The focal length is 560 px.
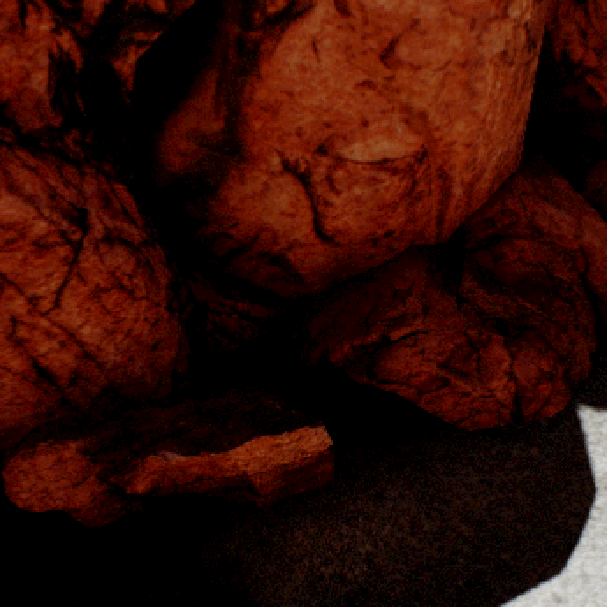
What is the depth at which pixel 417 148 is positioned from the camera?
16.7 m

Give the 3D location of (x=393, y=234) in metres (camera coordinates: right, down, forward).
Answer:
(2.76, -1.97, 17.44)

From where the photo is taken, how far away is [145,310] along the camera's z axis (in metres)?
13.6

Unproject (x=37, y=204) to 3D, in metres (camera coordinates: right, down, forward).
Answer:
(-5.57, -1.97, 12.40)

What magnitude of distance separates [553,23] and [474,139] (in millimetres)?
7268

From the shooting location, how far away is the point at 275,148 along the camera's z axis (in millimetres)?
16215

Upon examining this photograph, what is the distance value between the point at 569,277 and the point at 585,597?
9.05m

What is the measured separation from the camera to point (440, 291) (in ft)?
51.4

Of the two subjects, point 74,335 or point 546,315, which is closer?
point 74,335

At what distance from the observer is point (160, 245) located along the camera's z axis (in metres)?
14.7

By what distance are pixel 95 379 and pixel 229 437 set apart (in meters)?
4.67

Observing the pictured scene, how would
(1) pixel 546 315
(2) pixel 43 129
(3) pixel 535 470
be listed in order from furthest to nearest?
(1) pixel 546 315 → (2) pixel 43 129 → (3) pixel 535 470

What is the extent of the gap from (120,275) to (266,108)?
624cm

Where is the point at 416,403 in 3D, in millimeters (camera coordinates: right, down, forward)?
(2833, 2575, 13783)

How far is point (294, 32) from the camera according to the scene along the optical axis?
15648mm

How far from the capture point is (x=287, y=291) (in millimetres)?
17700

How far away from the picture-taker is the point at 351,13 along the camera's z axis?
1570 cm

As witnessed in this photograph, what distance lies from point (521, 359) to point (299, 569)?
26.0 ft

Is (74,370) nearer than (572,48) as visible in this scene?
Yes

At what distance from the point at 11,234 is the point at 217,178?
19.9 feet

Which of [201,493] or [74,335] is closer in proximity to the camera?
[201,493]

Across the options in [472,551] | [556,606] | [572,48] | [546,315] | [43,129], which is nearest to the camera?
[556,606]

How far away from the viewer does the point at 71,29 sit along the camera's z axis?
1359 centimetres
